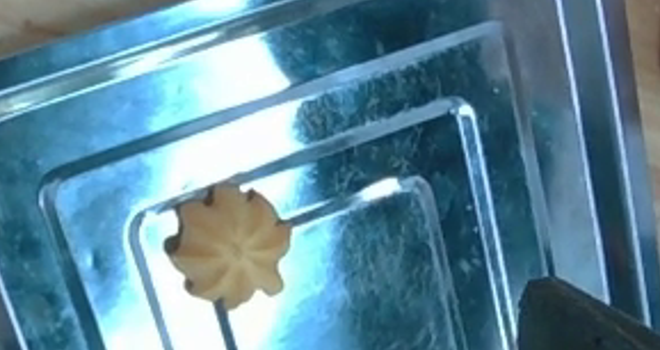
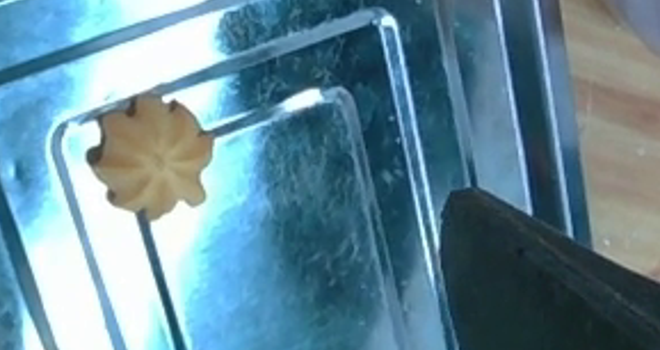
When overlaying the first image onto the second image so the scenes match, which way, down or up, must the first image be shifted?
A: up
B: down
A: up
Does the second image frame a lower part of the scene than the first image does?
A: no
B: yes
B: yes
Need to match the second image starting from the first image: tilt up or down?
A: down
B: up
A: down
